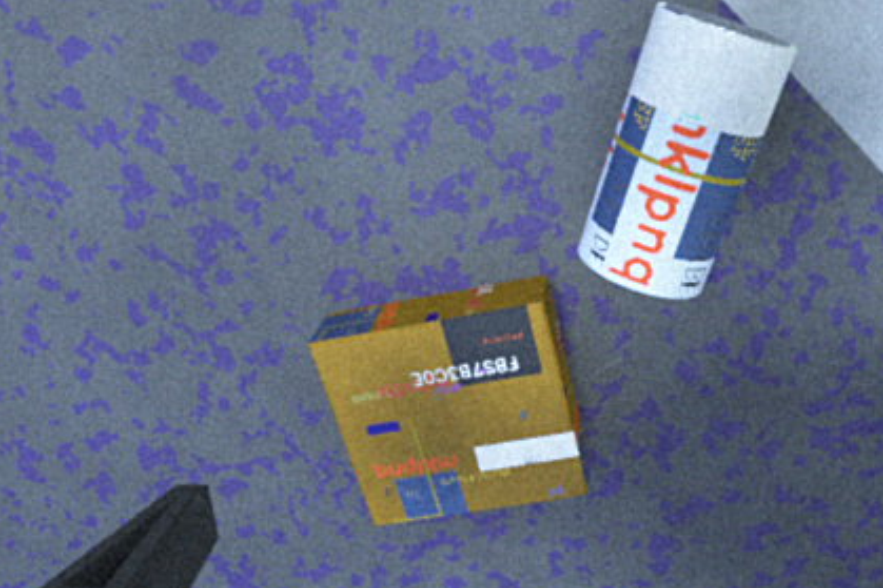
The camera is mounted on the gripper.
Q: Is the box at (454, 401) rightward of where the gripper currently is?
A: no
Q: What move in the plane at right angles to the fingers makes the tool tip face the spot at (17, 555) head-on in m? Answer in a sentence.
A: Centering the claw on the spot at (17, 555) means moving it 0.183m to the left and 0.114m down.
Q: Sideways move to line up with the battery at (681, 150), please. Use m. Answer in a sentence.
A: Measured sideways from the fingers, the position of the battery at (681, 150) is 0.025m to the right.
